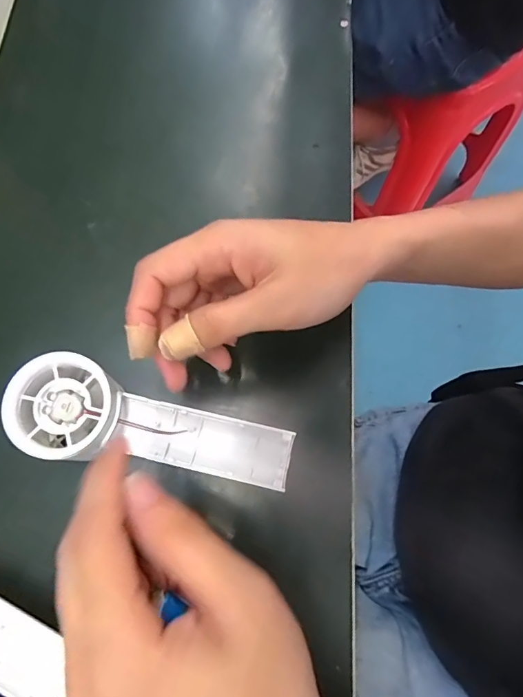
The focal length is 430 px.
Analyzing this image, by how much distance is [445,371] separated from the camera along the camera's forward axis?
23.10 inches

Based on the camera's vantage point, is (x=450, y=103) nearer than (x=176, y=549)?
No

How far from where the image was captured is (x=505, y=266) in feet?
1.026

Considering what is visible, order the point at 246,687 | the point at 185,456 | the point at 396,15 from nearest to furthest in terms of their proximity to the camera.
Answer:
the point at 246,687
the point at 185,456
the point at 396,15

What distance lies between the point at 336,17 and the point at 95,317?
0.344m

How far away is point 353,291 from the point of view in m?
0.223

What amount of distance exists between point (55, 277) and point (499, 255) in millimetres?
329

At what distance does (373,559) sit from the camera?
1.322 feet

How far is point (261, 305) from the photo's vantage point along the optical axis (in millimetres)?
205

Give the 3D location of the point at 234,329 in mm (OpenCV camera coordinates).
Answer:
(-13, -9, 206)

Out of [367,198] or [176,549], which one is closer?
[176,549]

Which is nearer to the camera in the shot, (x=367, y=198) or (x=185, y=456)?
(x=185, y=456)

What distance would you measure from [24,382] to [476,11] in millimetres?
779

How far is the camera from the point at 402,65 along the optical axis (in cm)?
67.0

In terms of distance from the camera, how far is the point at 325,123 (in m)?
0.355

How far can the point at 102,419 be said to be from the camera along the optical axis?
0.759 ft

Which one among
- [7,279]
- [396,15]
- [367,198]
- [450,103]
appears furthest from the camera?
[367,198]

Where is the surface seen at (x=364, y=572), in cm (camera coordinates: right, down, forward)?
(9.7, 21.4, 41.2)

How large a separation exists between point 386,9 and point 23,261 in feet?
2.009

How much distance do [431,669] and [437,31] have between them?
2.577 feet

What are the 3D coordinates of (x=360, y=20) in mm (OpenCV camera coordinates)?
(139, -462, 621)

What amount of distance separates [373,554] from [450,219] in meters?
0.301

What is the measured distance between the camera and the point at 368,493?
411 mm
